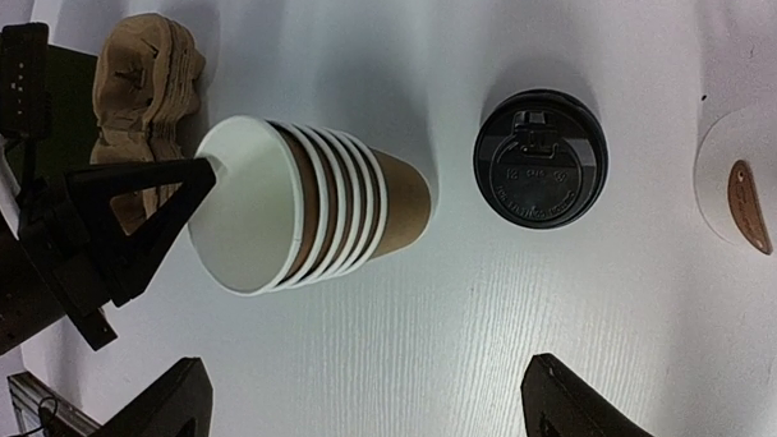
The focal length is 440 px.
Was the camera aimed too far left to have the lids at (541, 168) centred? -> yes
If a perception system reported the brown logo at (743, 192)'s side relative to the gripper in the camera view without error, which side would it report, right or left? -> right
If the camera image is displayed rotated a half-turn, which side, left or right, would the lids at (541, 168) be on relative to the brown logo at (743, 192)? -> right
